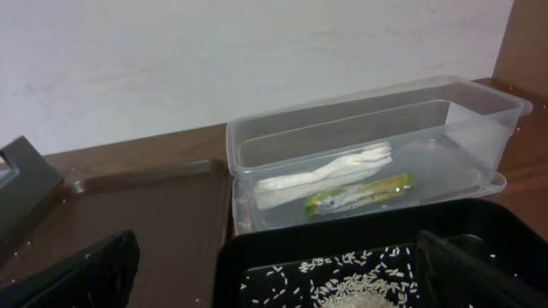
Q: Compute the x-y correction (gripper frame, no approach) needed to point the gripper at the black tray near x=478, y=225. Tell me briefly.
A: Move the gripper 0.202 m right and 0.106 m down.
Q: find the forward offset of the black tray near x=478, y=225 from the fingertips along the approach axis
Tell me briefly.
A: I'd say 0.146 m.
